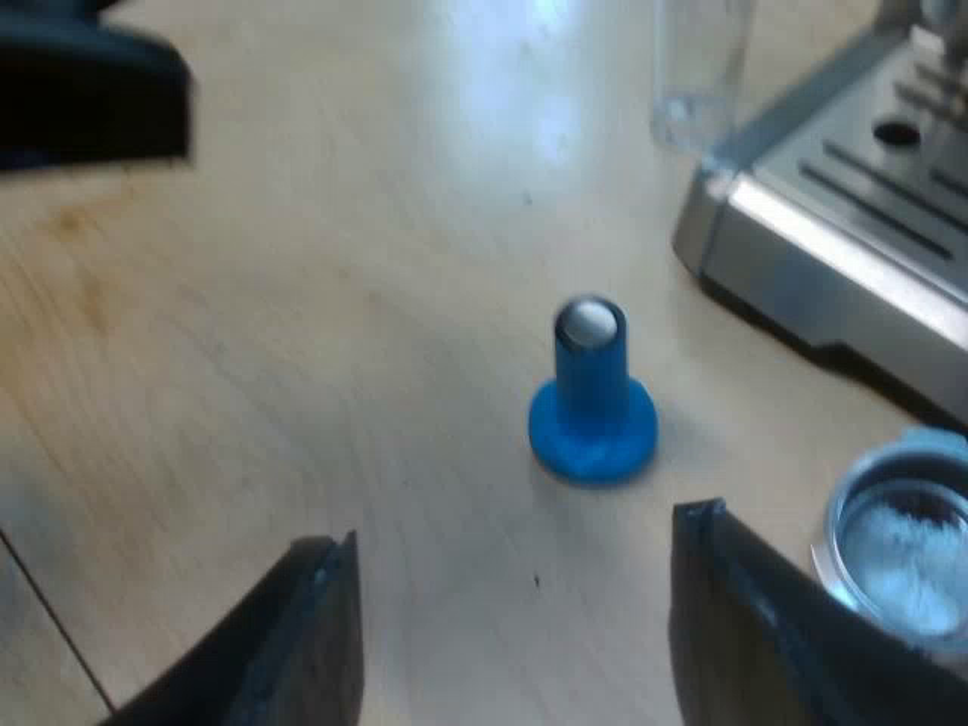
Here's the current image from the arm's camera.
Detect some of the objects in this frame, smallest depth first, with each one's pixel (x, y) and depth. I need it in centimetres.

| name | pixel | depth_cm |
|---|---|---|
| round metal cup | [923, 475] | 28.3 |
| blue plastic tamper | [593, 424] | 33.7 |
| silver espresso machine | [837, 217] | 34.6 |
| clear glass | [699, 46] | 40.8 |

